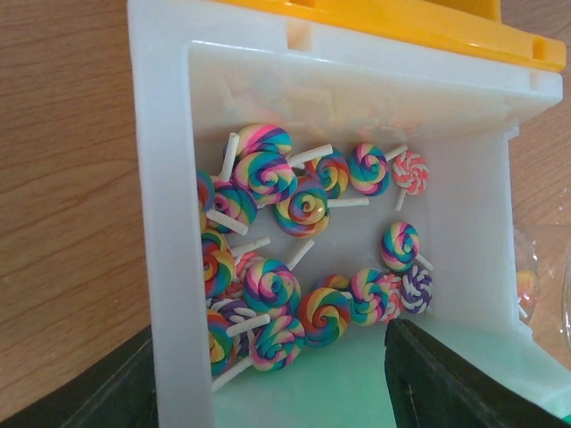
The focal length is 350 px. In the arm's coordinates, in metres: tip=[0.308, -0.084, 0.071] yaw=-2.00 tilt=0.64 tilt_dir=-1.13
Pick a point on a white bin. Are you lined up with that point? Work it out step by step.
White bin: at (326, 84)
Spot straight below the gripper: (234, 309)
Error right in the image ≈ 0.010 m
Error up in the image ≈ 0.070 m
Image right, in the arm's axes = (cos(yaw), sin(yaw)) = (cos(-2.00), sin(-2.00)) = (-0.416, -0.909)
Image up, in the arm's axes = (-sin(yaw), cos(yaw)) = (0.909, -0.416)
Move = error right × image right + error up × image up = 0.010 × (-0.416, -0.909) + 0.070 × (0.909, -0.416) = (0.059, -0.038) m
New position = tip + move = (0.308, -0.084) + (0.059, -0.038) = (0.367, -0.122) m
Distance to move = √(0.059² + (-0.038)²) = 0.070 m
Lined up (within 0.02 m)? 0.070 ≥ 0.02, so no
